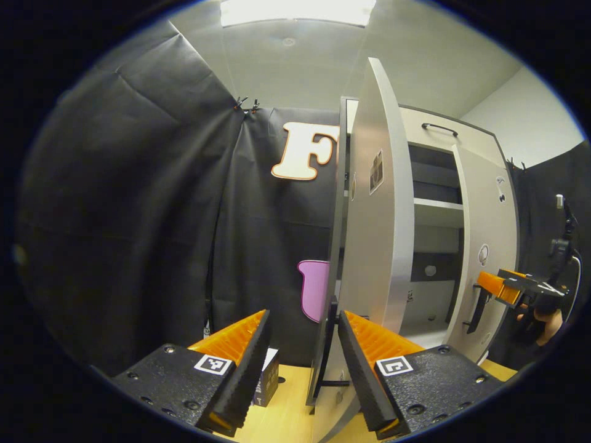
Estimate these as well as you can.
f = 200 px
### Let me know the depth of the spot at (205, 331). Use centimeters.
52.0cm

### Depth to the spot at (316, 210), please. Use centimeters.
70.2cm

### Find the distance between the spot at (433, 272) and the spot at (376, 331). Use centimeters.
63.4cm

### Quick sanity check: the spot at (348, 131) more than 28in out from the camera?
no

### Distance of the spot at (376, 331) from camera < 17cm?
yes

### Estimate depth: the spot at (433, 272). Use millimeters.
544mm

